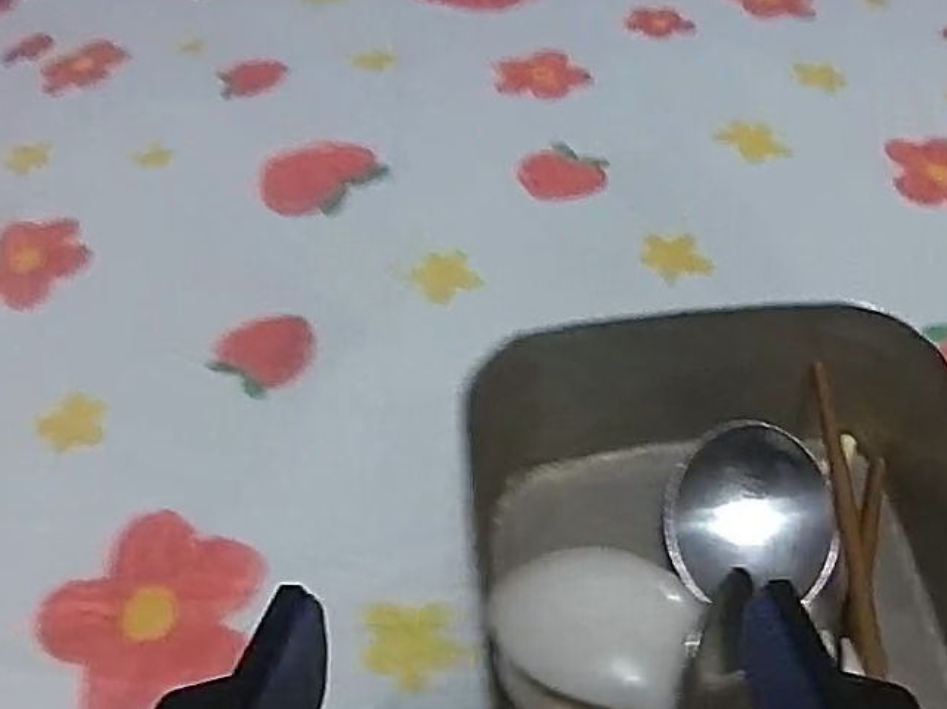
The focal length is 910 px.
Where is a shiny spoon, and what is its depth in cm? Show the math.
Position in the image: (751, 516)
Opposite edges: (664, 502), (834, 523)
Size in the image = sqrt((834 - 664)^2 + (523 - 502)^2) = 171 px
Actual size: about 4.3 cm
Depth = focal length * actual size / size in the image = 910 * 4.3 / 171 = 22.9 cm
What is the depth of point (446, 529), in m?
0.248
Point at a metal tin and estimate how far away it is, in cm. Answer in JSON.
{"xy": [946, 477], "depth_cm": 21.4}
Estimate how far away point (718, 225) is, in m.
0.331
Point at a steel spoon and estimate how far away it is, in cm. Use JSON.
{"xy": [714, 686], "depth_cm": 18.1}
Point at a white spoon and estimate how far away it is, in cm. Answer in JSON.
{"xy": [593, 641], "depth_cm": 19.1}
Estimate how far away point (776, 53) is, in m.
0.419
